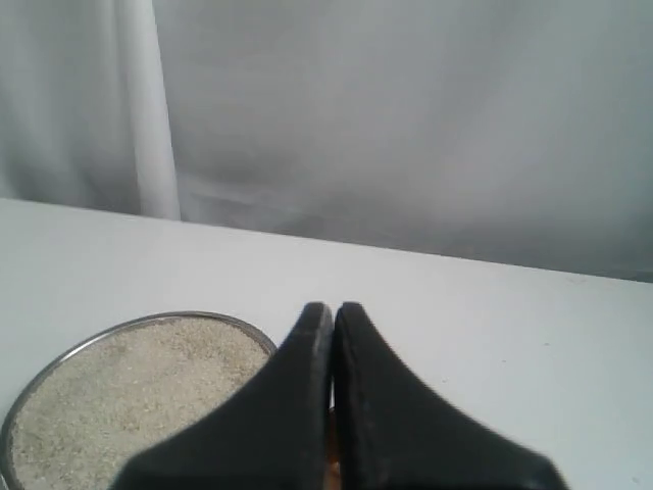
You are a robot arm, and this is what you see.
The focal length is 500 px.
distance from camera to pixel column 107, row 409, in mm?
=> Roughly 426 millimeters.
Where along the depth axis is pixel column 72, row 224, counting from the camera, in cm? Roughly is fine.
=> Roughly 80 centimeters from the viewpoint.
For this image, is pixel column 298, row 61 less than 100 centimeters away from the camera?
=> yes
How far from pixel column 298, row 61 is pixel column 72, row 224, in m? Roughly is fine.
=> 0.44 meters or so.
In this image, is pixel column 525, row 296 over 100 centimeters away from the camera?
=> no
